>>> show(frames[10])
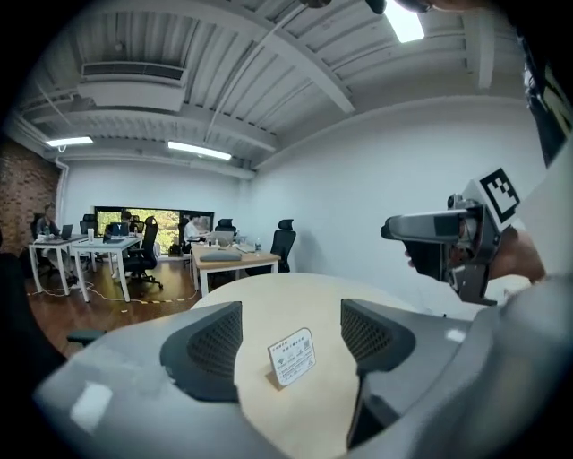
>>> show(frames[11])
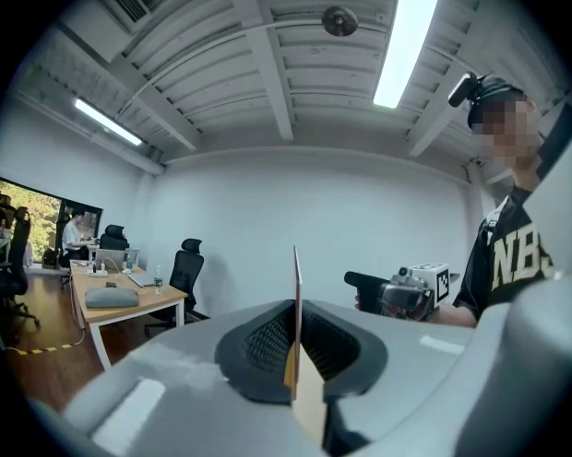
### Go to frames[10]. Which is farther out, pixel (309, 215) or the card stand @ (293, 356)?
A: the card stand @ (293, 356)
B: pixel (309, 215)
B: pixel (309, 215)

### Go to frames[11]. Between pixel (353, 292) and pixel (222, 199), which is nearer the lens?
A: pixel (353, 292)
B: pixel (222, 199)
A: pixel (353, 292)

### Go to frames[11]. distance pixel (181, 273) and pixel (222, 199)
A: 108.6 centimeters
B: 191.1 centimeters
A: 108.6 centimeters

